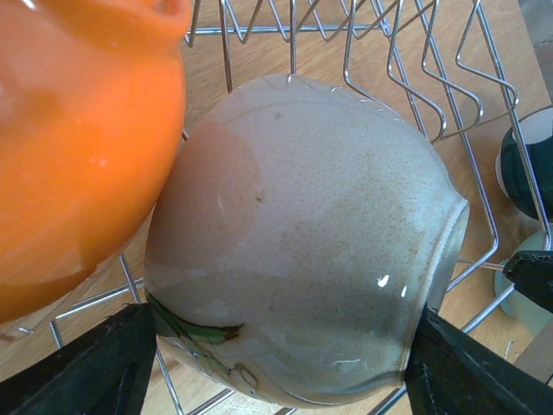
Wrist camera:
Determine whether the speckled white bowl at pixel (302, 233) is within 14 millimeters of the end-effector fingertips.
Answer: No
